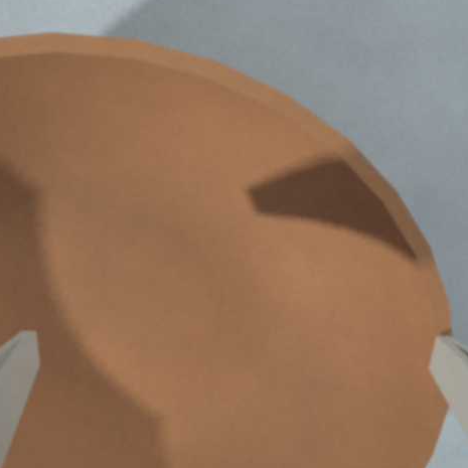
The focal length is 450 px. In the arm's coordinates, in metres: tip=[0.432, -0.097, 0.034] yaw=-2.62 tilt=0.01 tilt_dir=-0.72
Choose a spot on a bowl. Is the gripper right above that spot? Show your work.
Bowl: at (167, 264)
Going straight down, the gripper lands at: (224, 260)
Offset right in the picture: about -0.016 m
Offset up in the picture: about -0.001 m
Picture right, in the arm's axes = (cos(yaw), sin(yaw)) = (cos(-2.62), sin(-2.62)) = (-0.867, -0.498)
Picture up, in the arm's axes = (-sin(yaw), cos(yaw)) = (0.498, -0.867)
Move = offset right * picture right + offset up * picture up = -0.016 * (-0.867, -0.498) + (-0.001) * (0.498, -0.867) = (0.013, 0.009) m
Goal = tip + move = (0.432, -0.097) + (0.013, 0.009) = (0.445, -0.088) m
Distance to move = sqrt(0.013^2 + 0.009^2) = 0.016 m
Lined up (within 0.02 m)? 0.016 < 0.02, so yes
